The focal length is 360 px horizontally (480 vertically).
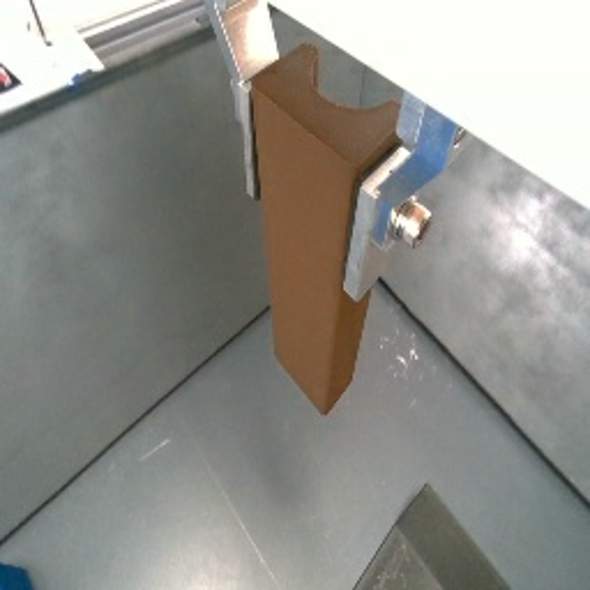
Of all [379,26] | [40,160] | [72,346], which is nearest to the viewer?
[379,26]

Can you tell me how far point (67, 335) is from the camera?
302mm

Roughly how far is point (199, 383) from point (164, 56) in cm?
24.1

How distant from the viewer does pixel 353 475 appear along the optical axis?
0.338 metres

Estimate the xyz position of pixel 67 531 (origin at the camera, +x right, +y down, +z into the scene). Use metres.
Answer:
(-0.186, 0.148, 0.301)

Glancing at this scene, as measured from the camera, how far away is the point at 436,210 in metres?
0.402

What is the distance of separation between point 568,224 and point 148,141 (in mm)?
400

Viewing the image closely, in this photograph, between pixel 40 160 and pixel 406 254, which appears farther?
pixel 406 254

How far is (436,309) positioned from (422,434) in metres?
0.105

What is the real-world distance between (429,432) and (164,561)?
0.261m

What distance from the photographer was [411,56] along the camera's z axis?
7.6 centimetres

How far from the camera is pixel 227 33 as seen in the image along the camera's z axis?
0.120 metres

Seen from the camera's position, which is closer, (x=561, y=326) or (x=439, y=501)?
(x=439, y=501)

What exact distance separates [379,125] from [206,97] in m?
0.276

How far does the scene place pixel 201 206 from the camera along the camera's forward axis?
35.3 cm

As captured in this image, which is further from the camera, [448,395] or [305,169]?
[448,395]

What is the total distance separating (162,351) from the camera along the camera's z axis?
34.5 centimetres

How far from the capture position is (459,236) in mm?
390

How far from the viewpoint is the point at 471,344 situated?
0.381 m

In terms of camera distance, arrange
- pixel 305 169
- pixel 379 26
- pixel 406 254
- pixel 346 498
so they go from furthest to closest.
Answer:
pixel 406 254 > pixel 346 498 > pixel 305 169 > pixel 379 26

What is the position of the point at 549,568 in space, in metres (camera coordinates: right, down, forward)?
(0.229, 0.178, 0.314)

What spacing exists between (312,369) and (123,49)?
2.399 ft

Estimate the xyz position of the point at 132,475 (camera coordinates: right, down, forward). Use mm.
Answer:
(-141, 121, 324)
